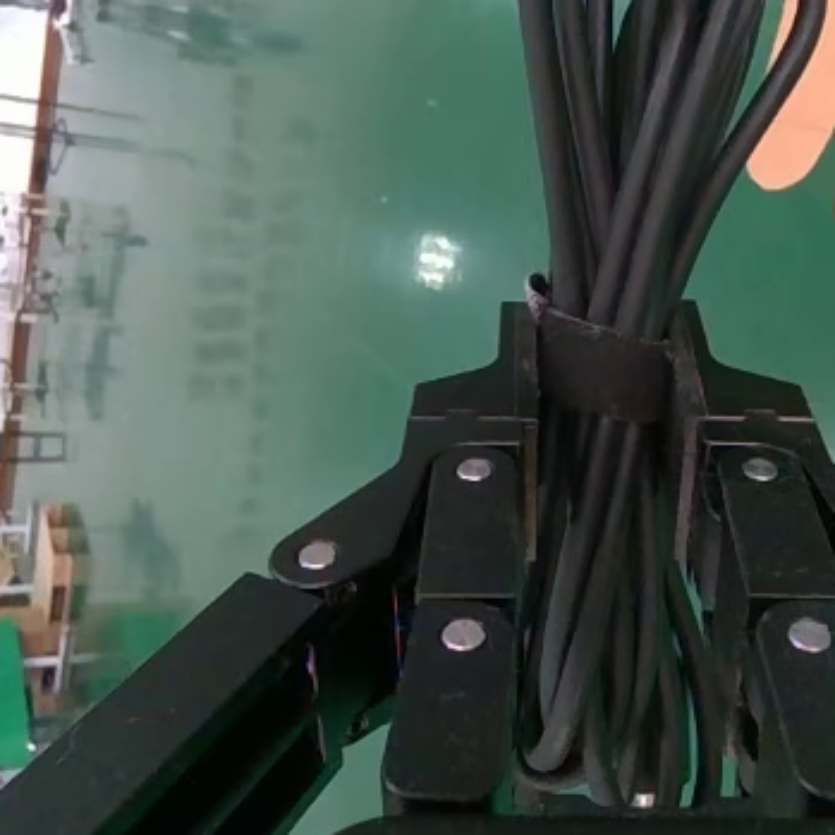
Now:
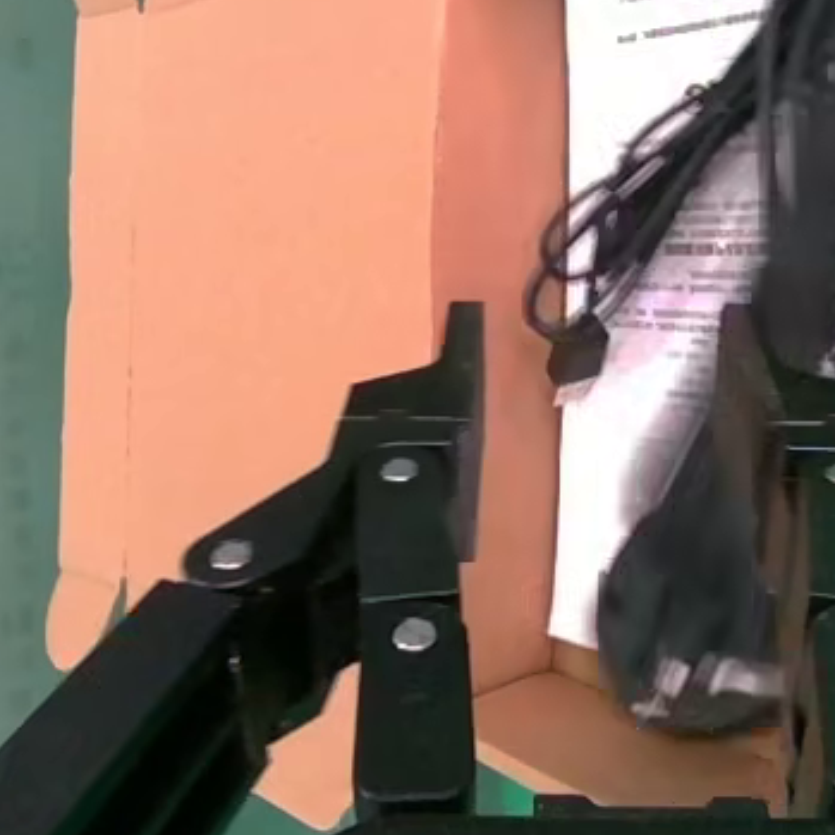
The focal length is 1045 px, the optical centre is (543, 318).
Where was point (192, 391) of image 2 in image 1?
out of view
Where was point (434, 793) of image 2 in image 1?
on the gripper
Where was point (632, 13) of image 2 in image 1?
out of view
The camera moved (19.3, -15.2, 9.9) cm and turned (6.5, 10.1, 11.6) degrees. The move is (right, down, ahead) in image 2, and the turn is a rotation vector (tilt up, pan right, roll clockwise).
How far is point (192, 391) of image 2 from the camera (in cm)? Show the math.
Same point in image 1: out of view, so can't triangulate
Depth by eye ≈ 39.8 cm
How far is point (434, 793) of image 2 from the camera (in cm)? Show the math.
Same point in image 1: it moves with the camera, so can't triangulate
Depth by eye ≈ 7.9 cm
